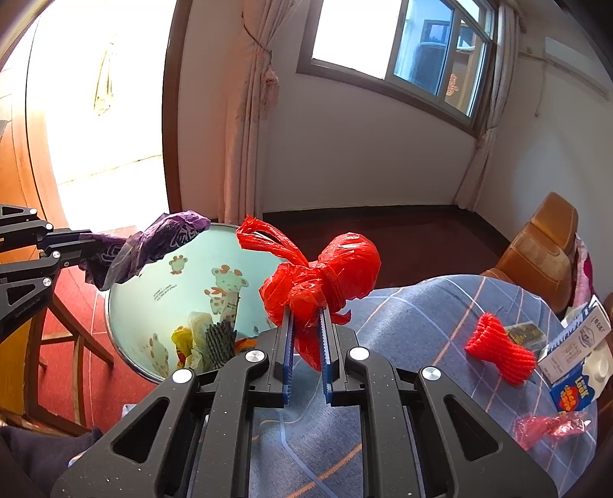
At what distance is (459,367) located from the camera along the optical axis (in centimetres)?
17.3

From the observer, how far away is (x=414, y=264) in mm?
1343

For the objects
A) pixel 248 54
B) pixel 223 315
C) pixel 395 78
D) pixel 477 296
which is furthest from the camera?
pixel 395 78

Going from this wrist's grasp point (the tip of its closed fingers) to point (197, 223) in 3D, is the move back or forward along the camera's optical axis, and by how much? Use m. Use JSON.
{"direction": "forward", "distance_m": 0.076}

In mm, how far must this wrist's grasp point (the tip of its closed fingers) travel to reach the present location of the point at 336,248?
44

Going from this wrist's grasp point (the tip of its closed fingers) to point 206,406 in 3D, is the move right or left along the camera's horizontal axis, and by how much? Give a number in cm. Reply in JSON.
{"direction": "left", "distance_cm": 3.4}

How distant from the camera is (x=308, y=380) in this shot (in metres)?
0.202

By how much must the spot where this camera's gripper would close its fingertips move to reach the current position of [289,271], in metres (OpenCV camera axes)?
(-0.008, -0.025, 0.000)

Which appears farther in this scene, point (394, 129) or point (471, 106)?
point (471, 106)

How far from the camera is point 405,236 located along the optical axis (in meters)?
1.567

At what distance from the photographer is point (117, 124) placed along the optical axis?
5.208ft

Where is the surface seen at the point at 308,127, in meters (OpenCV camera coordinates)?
(0.025, -0.588, 1.020)

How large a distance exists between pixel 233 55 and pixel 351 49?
61.7 centimetres

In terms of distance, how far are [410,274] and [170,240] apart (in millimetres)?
1307

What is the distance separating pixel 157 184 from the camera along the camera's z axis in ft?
5.220

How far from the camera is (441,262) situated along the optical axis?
1.411 metres

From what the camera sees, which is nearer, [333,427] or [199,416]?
[199,416]

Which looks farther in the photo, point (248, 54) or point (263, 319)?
point (248, 54)

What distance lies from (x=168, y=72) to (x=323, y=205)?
109.4cm

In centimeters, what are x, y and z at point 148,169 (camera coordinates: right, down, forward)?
(-147.6, -78.6, 181.6)

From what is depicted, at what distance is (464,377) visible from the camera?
16.6 centimetres

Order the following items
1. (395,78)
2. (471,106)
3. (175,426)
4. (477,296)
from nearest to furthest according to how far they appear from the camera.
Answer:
(175,426) → (477,296) → (395,78) → (471,106)

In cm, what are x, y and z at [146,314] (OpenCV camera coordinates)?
(-20.7, 8.3, 25.5)

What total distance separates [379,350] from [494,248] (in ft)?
7.957

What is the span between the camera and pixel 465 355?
0.606 ft

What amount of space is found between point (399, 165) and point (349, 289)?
1546 mm

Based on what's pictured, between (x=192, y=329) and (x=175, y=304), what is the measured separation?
0.154 ft
